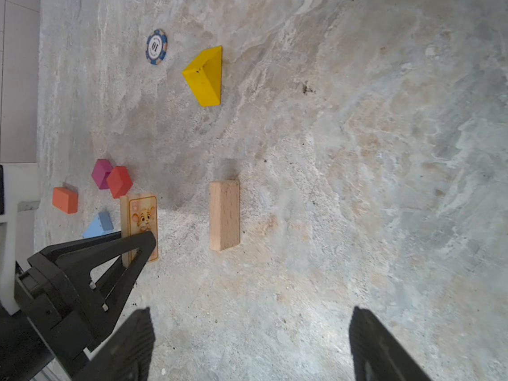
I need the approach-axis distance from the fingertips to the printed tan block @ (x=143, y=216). around 16.0 centimeters
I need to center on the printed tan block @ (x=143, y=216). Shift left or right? left
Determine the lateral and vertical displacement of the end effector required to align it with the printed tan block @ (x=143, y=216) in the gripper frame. 9.3 centimeters left; 8.2 centimeters down
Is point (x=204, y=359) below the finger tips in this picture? yes
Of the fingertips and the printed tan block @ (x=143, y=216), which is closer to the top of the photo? the printed tan block @ (x=143, y=216)
